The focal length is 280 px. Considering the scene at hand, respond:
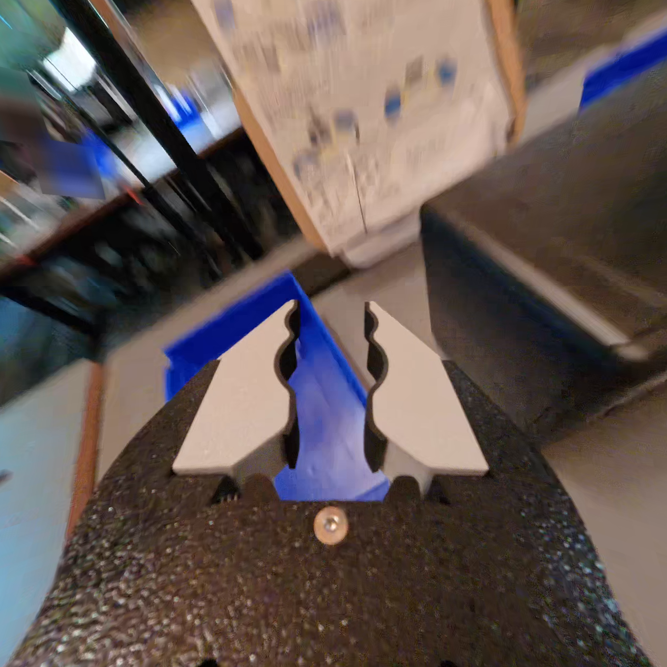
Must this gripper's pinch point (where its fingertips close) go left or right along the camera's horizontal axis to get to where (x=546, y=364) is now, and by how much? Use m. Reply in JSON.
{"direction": "right", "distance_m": 0.122}

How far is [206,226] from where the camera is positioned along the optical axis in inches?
84.52

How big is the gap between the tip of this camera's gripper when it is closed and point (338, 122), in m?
0.301

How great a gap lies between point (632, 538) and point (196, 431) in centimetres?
35.2

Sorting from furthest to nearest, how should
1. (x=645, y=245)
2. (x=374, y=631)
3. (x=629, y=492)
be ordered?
(x=629, y=492), (x=645, y=245), (x=374, y=631)

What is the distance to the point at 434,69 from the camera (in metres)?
0.335

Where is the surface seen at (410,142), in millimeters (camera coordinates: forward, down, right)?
(355, -243, 97)

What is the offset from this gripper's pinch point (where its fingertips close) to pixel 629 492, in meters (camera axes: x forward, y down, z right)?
(0.090, 0.152, 0.256)

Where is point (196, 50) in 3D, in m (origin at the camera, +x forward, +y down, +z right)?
(1.106, -1.118, -0.540)

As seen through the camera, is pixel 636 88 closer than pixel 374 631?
No

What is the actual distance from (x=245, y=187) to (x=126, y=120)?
35.89 inches

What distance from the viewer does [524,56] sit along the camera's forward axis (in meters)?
2.007

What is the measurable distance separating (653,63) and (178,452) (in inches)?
28.96

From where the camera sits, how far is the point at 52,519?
402 mm

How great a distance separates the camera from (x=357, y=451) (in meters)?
0.331

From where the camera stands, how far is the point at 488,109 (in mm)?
354

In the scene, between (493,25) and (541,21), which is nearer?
(493,25)

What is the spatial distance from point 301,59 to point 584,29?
2.987 metres

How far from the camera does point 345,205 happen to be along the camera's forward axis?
1.194ft

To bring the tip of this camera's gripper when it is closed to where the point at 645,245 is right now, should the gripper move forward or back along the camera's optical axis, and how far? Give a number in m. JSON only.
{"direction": "back", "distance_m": 0.022}

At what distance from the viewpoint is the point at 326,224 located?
0.368m

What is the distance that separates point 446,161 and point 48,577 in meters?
0.742

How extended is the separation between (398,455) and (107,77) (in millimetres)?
741

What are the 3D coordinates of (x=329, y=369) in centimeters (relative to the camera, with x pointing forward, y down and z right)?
(40.2, 5.1, -0.6)

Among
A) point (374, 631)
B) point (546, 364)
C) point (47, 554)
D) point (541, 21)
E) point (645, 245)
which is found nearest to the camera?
point (374, 631)

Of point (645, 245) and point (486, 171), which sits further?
point (486, 171)

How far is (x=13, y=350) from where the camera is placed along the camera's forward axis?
2357 millimetres
